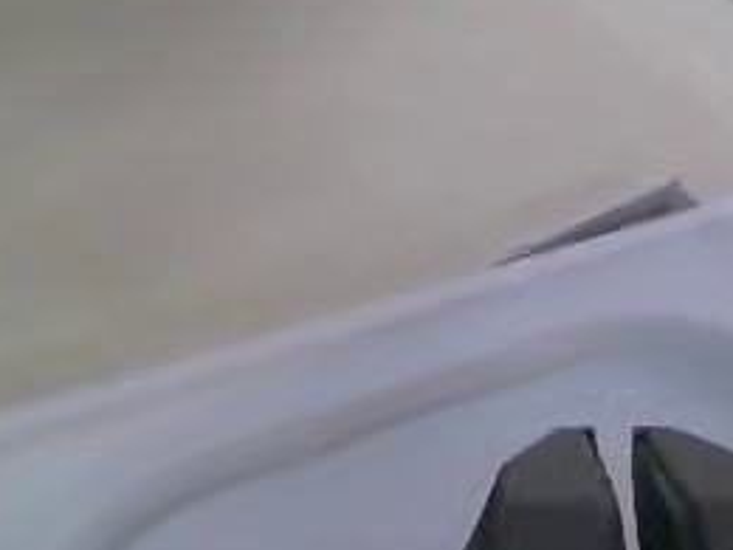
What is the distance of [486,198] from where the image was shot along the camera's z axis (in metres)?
0.237

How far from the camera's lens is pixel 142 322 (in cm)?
20.5

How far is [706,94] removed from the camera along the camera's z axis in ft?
0.896

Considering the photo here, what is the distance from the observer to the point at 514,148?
0.250 m

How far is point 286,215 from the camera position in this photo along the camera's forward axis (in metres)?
0.228

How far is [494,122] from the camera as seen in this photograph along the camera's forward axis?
25.4 cm

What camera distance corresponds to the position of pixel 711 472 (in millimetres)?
79

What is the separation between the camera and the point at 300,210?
0.753 ft

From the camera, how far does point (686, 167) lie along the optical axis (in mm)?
255
